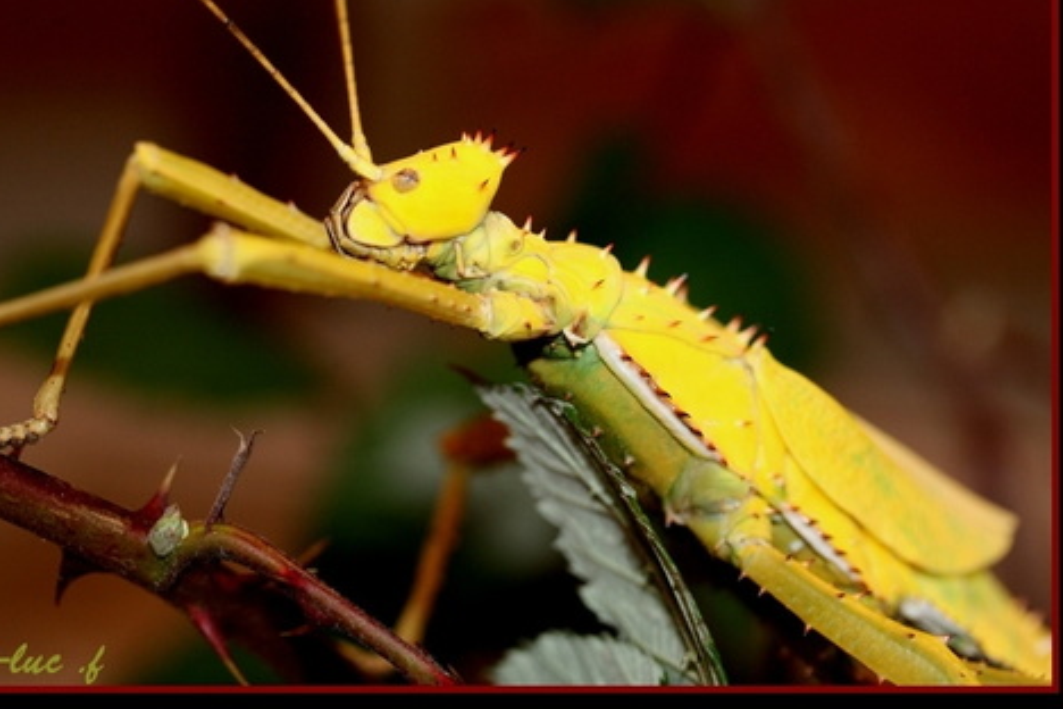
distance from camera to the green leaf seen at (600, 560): 21.4 cm
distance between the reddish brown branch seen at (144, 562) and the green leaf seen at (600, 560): 5.8 cm
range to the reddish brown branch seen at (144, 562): 18.1 cm
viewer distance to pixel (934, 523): 25.0 cm
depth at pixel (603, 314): 22.3 cm
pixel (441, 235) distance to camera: 21.6 cm
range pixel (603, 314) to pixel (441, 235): 2.3 cm
